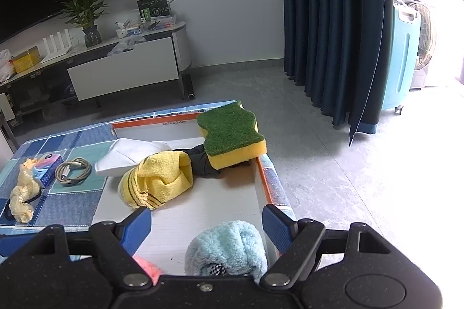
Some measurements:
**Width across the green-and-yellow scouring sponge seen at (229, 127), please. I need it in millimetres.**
65

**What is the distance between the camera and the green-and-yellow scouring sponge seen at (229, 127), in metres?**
0.291

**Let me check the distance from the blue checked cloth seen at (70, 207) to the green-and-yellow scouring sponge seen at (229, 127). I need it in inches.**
10.2

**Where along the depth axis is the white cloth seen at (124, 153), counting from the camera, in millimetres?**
315

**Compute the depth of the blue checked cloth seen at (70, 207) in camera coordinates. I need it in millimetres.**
316

